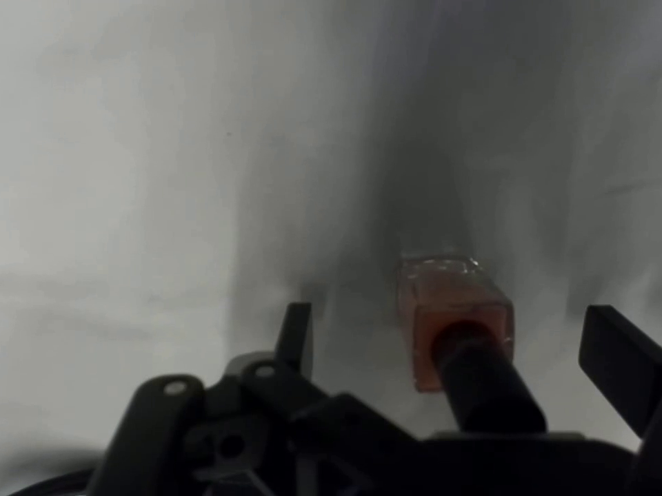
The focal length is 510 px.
<question>How far off is the spot at pixel (399, 214) from whoever took this picture?
1) 17.0 cm
2) 4.0 cm
3) 8.2 cm
4) 34.9 cm</question>
<answer>1</answer>
<question>How far does the camera sit from the spot at pixel (249, 416)?
1) 11.2 cm
2) 5.3 cm</question>
<answer>1</answer>
<question>Where along the depth axis is the spot at pixel (388, 242), counting from the camera?
1) 34.5 cm
2) 69.3 cm
3) 17.2 cm</question>
<answer>3</answer>
<question>Find the real distance, not the image one, between the spot at pixel (249, 416) and the spot at pixel (393, 145).
1) 9.6 cm
2) 39.9 cm
3) 19.5 cm</question>
<answer>1</answer>
<question>What is the Euclidean distance between the spot at pixel (399, 214) and the spot at pixel (388, 242) in centimetres?</question>
<answer>1.0 cm</answer>
<question>From the camera, how far is the spot at pixel (516, 323)?
1) 33.7 cm
2) 17.7 cm</question>
<answer>2</answer>
<question>How far do you reckon the spot at pixel (560, 244) is from the spot at pixel (516, 323)?
1) 3.2 cm
2) 6.3 cm
3) 12.6 cm</question>
<answer>1</answer>
